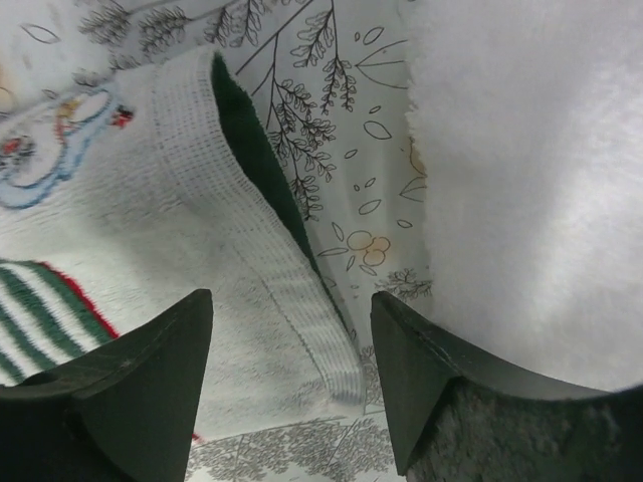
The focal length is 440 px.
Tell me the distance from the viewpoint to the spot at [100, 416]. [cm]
6.2 centimetres
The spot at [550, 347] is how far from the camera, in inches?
4.2 inches
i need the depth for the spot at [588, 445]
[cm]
4.6 centimetres
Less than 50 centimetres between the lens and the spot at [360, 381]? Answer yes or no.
Yes
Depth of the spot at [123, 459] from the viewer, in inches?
2.8 inches
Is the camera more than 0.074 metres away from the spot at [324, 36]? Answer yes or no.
Yes
